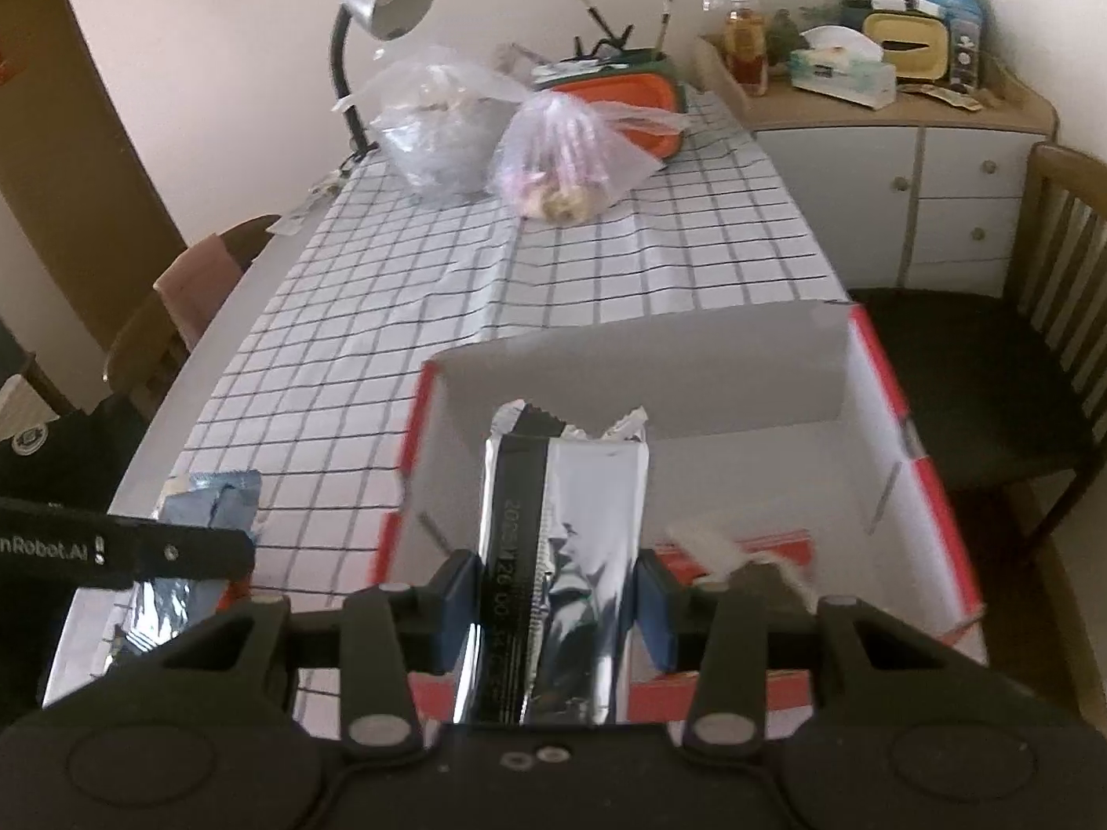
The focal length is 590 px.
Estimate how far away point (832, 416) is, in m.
0.388
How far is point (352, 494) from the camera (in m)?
0.451
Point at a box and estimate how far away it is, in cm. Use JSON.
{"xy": [861, 81], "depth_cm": 69.8}
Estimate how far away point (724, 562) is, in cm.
31.6
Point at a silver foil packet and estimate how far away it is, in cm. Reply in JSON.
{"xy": [560, 516], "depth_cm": 12.3}
